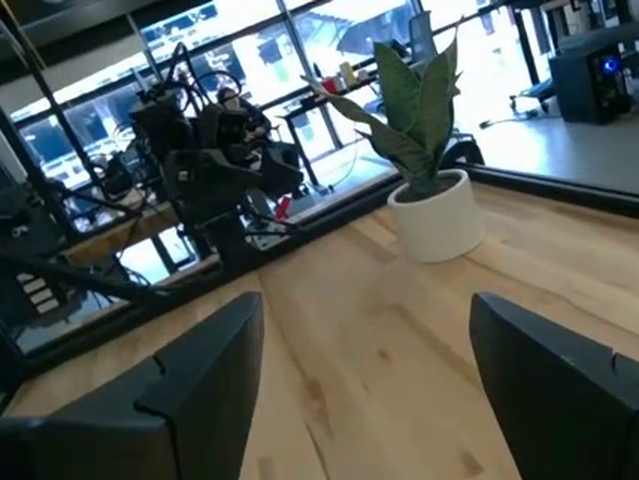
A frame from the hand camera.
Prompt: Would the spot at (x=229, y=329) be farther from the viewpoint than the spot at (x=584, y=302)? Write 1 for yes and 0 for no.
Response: 0

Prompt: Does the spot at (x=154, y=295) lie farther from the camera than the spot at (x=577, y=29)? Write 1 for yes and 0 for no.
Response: 0

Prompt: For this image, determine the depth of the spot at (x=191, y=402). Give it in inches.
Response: Around 2.4 inches.

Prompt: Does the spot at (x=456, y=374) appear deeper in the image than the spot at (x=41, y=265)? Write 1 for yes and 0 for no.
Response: 0

